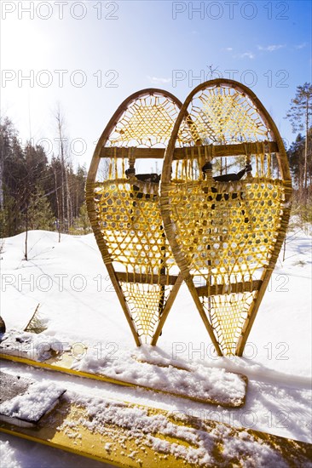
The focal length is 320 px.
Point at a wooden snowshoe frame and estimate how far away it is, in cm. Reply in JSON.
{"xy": [227, 209], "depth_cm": 98.7}
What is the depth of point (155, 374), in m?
1.043
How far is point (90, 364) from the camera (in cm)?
110.0
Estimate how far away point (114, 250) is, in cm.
111.9
